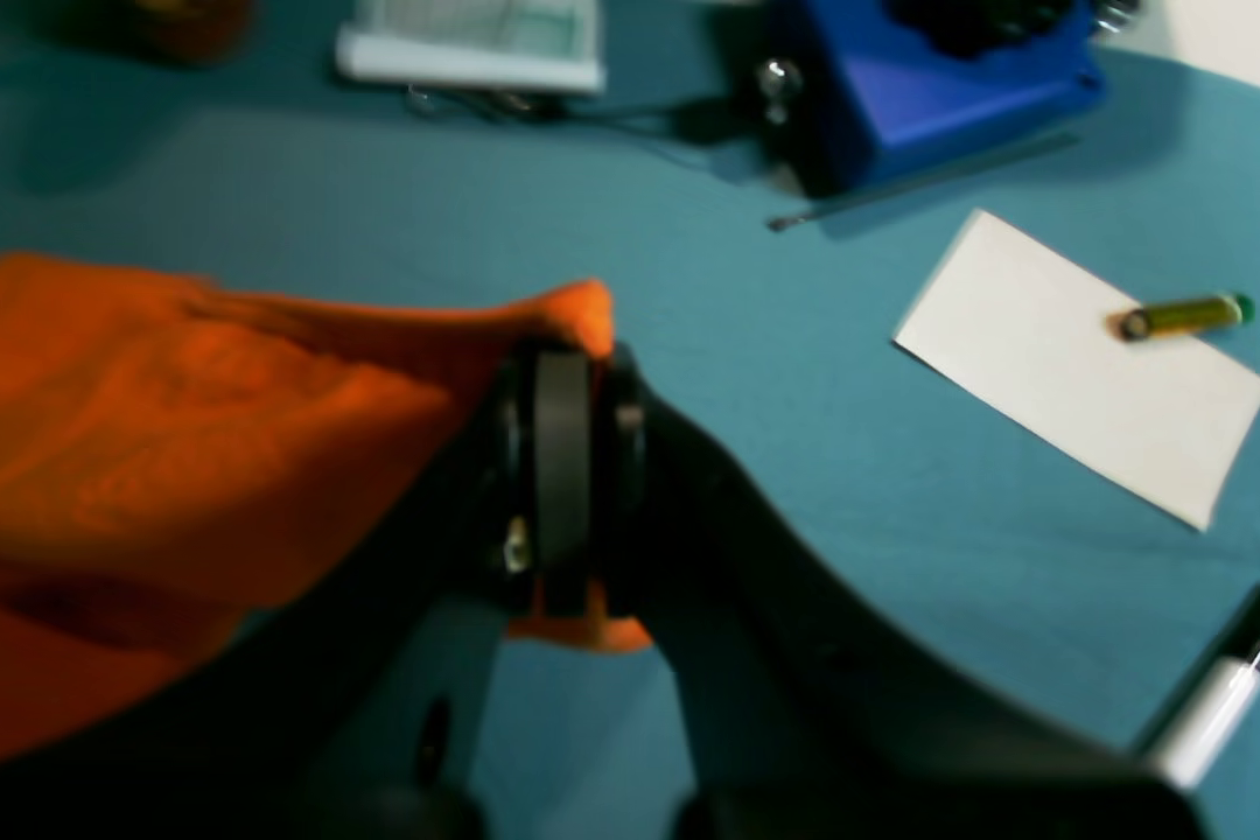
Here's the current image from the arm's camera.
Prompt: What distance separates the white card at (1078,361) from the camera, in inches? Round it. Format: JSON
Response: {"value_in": 11}

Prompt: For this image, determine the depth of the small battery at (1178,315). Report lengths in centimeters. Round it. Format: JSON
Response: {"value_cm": 26}

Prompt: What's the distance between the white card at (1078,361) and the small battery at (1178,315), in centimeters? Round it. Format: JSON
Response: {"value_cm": 4}

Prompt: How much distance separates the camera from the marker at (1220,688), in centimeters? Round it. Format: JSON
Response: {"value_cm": 23}

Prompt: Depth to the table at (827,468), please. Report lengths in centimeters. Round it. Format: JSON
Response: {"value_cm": 26}

